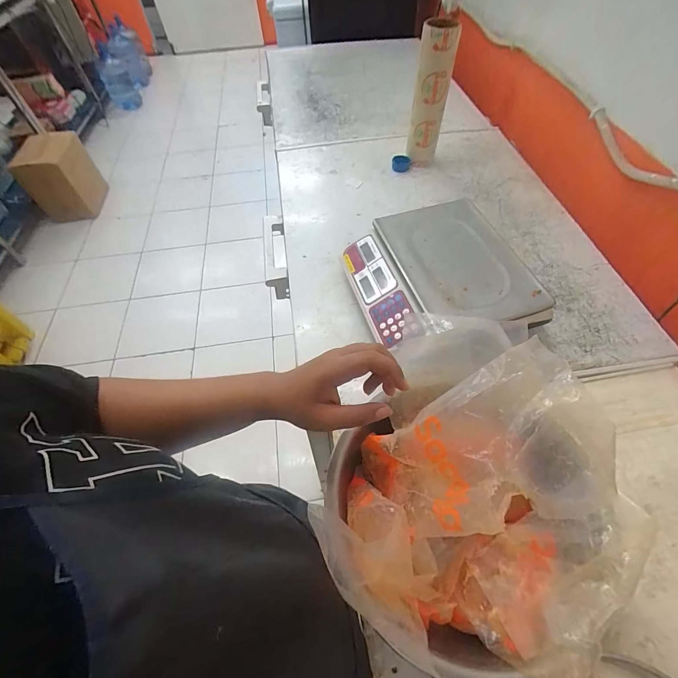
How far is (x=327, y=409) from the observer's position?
328 mm

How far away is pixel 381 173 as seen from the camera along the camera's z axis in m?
0.994

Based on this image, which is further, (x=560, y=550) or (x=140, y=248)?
(x=140, y=248)

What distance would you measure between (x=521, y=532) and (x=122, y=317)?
2.288 m

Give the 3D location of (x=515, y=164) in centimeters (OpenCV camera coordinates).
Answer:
(54.2, -53.4, 104.3)

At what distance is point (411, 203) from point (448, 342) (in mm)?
635

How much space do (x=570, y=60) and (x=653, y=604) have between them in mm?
1778

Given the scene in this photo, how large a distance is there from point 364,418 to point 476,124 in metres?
1.276

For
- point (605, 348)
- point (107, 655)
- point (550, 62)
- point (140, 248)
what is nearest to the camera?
point (107, 655)

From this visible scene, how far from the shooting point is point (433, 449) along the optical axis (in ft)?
1.303

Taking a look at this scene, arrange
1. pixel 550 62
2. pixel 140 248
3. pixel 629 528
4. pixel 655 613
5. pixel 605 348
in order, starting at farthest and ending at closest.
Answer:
pixel 140 248 > pixel 550 62 > pixel 605 348 > pixel 655 613 > pixel 629 528

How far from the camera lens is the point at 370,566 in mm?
369

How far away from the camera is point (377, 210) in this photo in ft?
3.139

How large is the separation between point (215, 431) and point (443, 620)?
0.352 metres

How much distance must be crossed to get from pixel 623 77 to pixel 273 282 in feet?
5.462

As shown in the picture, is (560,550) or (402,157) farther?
(402,157)

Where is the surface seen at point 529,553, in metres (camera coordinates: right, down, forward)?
(0.230, 0.259, 0.403)

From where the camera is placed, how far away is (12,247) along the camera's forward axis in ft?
6.783

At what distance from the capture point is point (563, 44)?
1299mm

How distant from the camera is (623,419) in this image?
59.0cm

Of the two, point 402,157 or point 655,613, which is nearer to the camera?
point 655,613

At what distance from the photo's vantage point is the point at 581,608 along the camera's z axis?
0.341 meters

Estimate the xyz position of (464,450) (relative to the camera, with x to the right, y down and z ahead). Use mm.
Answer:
(141, 125, 376)
